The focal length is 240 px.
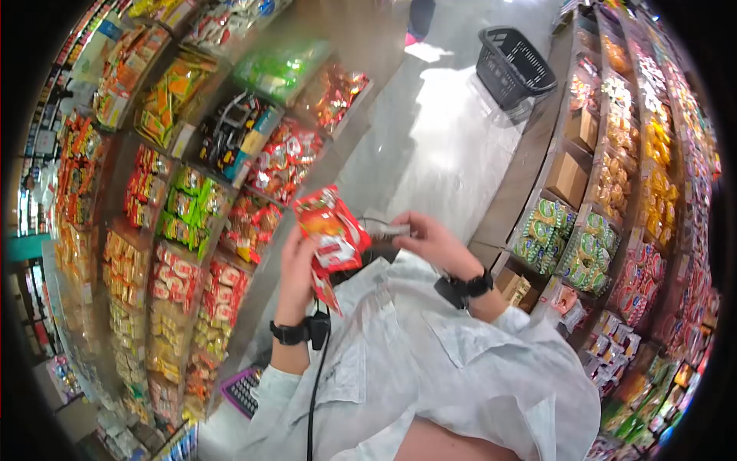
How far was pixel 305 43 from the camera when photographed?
0.57 m

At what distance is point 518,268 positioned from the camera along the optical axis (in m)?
0.78

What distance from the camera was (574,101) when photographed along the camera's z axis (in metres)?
0.75

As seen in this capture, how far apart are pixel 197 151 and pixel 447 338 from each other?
2.838ft

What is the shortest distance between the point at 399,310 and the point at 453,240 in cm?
14.4

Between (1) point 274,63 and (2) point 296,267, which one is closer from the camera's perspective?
(2) point 296,267

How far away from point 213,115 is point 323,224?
2.051 ft

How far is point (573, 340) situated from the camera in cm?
60.1

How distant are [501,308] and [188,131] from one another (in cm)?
84.6

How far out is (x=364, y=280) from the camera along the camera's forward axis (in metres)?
0.52

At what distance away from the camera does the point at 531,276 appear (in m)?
0.76

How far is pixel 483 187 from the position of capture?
1412 mm

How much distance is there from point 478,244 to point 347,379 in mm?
1272

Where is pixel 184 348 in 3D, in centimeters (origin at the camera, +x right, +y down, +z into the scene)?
(-82.5, 50.4, 71.4)

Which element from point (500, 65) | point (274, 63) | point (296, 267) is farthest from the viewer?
point (500, 65)

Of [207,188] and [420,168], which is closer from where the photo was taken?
[207,188]

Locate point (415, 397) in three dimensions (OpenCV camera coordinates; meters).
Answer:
(0.046, 0.165, 0.197)

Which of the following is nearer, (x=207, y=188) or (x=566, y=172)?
(x=207, y=188)

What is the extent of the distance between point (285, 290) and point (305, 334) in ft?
0.31

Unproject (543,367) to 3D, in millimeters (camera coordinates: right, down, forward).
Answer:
(208, 158, 192)

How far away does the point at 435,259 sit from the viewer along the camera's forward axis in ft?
1.22

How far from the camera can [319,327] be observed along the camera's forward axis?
357 millimetres

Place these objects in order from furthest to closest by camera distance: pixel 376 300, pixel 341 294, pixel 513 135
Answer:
pixel 513 135
pixel 341 294
pixel 376 300
